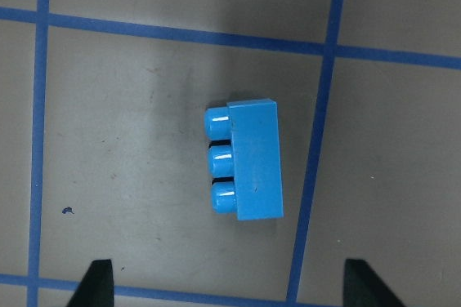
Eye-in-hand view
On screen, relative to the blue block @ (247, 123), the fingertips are lower.
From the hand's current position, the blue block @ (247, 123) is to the right.
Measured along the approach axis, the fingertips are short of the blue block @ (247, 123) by 14.1 cm.
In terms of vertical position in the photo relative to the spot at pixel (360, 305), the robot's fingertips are further up.
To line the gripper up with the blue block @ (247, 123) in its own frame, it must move 4.7 cm up.
